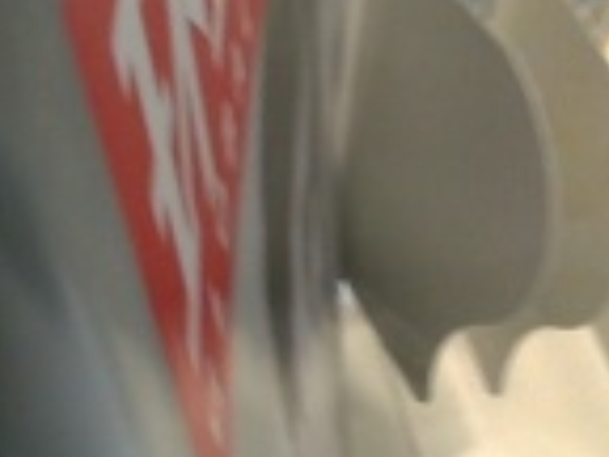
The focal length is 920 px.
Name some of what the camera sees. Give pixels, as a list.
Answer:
- magazine (57, 217)

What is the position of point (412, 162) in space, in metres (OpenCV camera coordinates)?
(0.030, -0.018, 0.261)

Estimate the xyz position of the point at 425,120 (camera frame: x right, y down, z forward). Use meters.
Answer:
(0.032, -0.029, 0.249)

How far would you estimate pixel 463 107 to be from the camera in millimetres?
233

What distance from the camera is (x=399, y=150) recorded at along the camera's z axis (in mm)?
265

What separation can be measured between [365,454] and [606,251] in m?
0.114

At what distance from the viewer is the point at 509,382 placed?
0.335 metres

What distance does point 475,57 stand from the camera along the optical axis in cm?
22.4

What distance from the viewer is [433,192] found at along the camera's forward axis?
256mm

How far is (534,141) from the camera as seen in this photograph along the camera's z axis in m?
0.213

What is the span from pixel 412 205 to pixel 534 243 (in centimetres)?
5.3

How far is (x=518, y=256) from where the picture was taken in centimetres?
22.8

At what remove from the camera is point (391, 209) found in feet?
0.915
